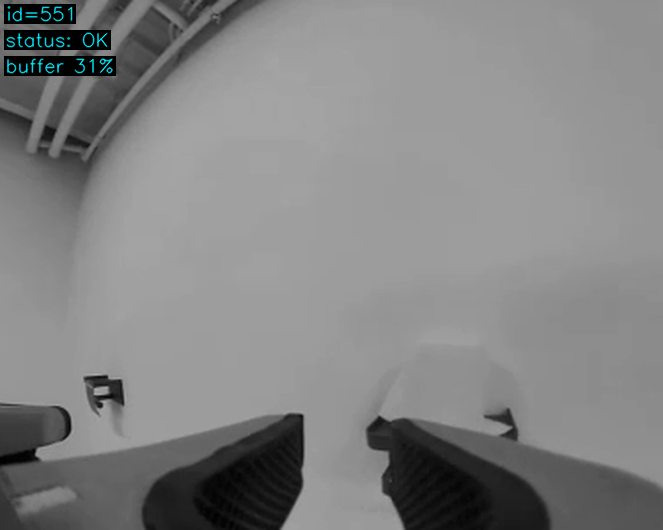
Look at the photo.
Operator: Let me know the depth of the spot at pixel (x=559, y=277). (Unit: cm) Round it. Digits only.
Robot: 27
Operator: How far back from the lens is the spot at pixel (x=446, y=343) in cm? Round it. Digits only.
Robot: 33
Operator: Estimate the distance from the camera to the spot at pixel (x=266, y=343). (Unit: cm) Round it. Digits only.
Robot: 47
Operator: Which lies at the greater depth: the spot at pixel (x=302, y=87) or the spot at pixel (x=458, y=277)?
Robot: spot at pixel (x=302, y=87)
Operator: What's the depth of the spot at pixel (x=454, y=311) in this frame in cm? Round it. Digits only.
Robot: 33
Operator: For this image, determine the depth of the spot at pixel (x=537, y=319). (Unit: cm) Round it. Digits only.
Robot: 28
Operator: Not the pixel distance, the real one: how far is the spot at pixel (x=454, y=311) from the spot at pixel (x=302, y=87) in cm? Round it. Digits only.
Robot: 57
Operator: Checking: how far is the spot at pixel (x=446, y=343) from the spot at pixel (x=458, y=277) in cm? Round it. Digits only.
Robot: 9
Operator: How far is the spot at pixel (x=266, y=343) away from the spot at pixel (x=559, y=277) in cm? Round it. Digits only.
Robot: 47
